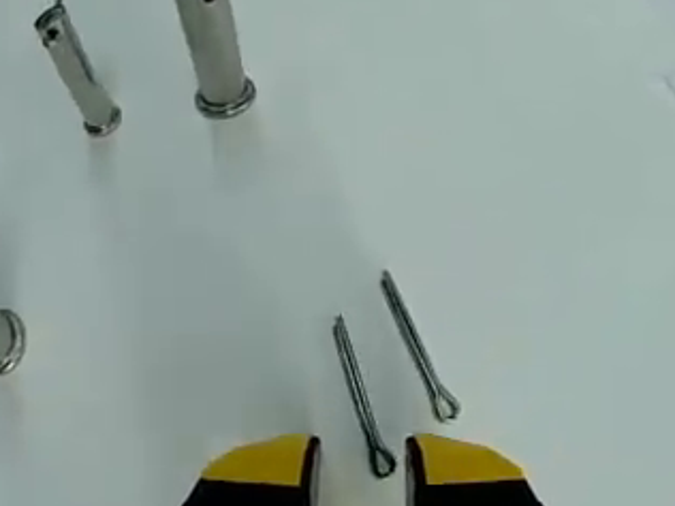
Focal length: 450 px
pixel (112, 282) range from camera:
15 cm.
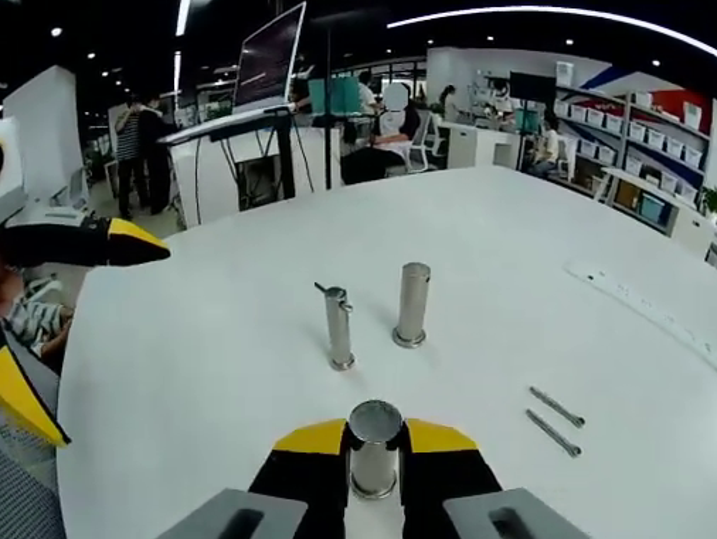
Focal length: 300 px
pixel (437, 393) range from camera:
18 cm.
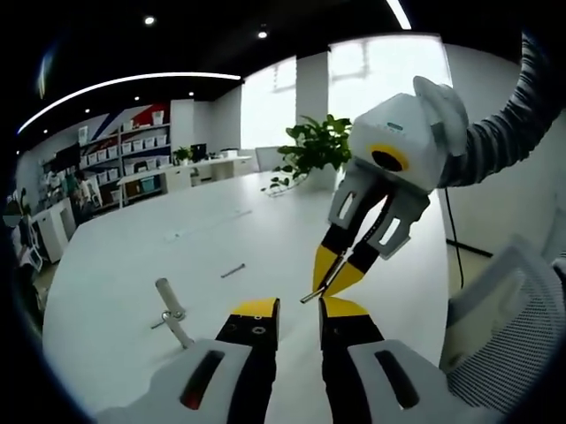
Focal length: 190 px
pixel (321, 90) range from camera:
238 cm.
